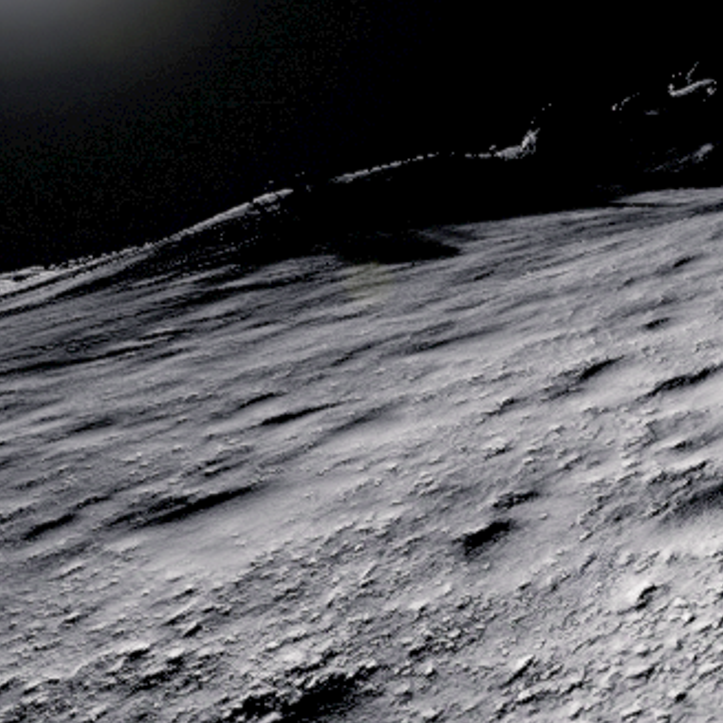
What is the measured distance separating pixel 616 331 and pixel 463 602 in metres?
4.58

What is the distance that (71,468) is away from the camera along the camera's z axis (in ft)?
25.1

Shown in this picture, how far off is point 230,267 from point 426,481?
1629 centimetres

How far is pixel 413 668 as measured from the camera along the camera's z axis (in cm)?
287

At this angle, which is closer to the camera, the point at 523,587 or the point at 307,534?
the point at 523,587

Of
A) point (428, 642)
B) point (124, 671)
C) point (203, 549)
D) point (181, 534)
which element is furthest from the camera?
point (181, 534)

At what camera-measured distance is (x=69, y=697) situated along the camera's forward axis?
3597 mm

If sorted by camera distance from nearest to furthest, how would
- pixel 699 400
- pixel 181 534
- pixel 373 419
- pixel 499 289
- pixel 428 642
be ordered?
pixel 428 642
pixel 699 400
pixel 181 534
pixel 373 419
pixel 499 289

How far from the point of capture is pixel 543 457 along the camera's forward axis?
4459 millimetres

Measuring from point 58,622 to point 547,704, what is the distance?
10.7 feet

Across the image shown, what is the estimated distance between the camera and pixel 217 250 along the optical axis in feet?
77.7

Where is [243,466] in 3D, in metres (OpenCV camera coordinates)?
(-1.00, 0.94, 6.41)

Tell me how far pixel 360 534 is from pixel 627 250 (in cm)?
859

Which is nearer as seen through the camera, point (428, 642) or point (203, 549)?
point (428, 642)

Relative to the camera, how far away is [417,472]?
4914mm

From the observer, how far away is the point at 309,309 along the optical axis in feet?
44.1

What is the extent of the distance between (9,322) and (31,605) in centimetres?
1716

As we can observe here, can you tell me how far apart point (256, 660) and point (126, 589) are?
1.62 m

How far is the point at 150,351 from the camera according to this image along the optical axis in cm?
1316

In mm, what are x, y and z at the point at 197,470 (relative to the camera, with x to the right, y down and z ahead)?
(-1445, 1009, 6641)

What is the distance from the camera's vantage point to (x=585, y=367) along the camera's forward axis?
241 inches

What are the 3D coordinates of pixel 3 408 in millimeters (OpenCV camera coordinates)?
(-5211, 753, 11381)

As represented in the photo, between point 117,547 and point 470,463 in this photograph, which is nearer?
point 470,463
